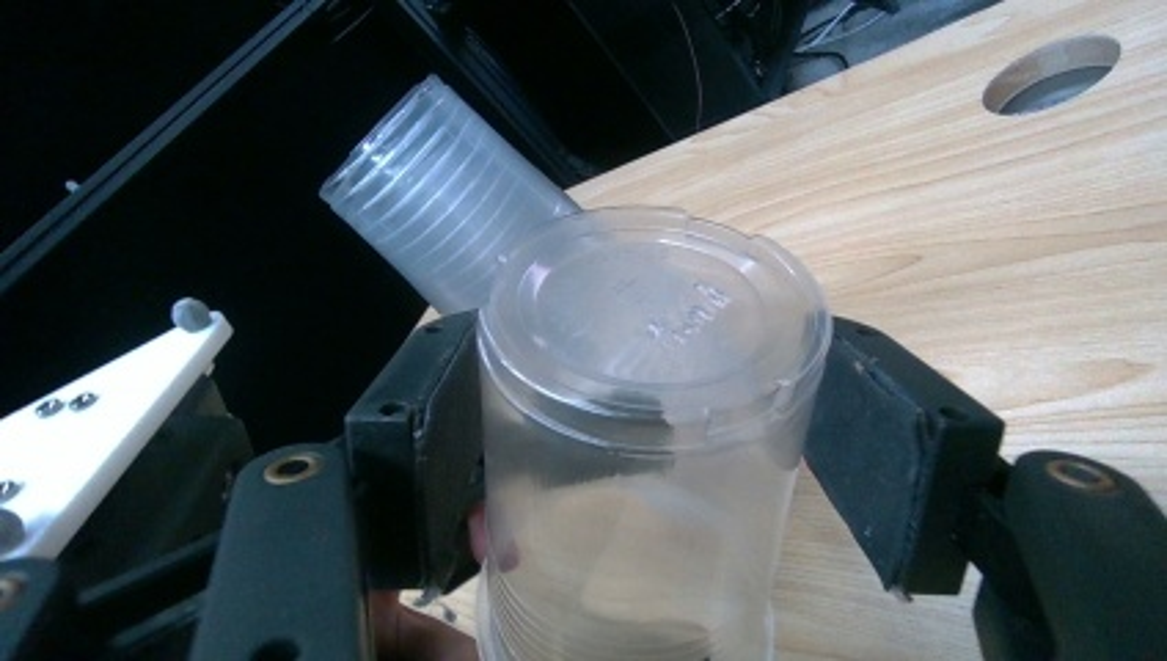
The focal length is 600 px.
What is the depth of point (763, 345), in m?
0.09
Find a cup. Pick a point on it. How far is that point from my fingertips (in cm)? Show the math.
Where the fingertips would meet: at (629, 375), depth ≈ 11.2 cm
Cup: at (653, 320), depth ≈ 9.2 cm
Ahead = object depth - fingertip depth = 9.2 - 11.2 = -2.0 cm
Right of the fingertips ≈ 0.2 cm
Down from the fingertips ≈ -1.0 cm
Straight-line distance = sqrt(ahead^2 + right^2 + down^2) = sqrt((-2.0)^2 + 0.2^2 + (-1.0)^2) = 2.2 cm
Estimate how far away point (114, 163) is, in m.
1.00
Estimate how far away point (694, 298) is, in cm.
9.5
